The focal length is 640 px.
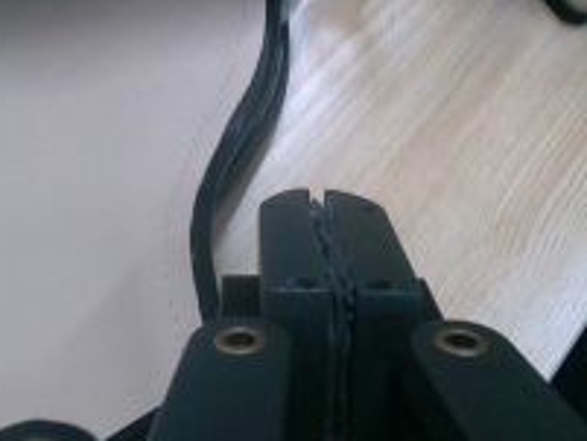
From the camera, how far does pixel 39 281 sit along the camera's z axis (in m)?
0.11

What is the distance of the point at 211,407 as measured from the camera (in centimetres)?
6.3

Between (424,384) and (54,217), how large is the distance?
75mm

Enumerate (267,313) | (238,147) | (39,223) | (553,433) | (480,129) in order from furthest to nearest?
(480,129) → (238,147) → (39,223) → (267,313) → (553,433)

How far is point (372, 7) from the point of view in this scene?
17.0cm

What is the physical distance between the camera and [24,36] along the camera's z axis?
5.50 inches

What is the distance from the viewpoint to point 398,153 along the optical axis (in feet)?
0.52

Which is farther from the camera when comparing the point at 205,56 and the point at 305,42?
the point at 305,42

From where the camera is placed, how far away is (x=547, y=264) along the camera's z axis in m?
0.15

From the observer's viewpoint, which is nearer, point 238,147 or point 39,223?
point 39,223

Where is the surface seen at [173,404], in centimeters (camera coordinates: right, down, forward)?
(-1.2, 1.9, 6.3)

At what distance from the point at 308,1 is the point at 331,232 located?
0.09 m

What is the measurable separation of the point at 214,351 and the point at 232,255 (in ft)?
0.23

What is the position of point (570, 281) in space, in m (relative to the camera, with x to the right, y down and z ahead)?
(0.067, 0.015, 0.154)

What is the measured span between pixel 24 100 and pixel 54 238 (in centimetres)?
3.4

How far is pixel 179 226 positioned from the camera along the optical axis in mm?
121

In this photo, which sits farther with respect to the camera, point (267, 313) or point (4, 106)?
point (4, 106)

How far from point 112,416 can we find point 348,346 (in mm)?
45

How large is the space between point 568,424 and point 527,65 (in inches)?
5.14

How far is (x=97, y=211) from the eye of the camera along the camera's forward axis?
115 millimetres

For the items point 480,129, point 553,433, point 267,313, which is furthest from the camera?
point 480,129

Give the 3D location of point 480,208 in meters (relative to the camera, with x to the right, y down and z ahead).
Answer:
(0.045, -0.003, 0.156)

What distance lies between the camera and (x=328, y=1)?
16.8 cm
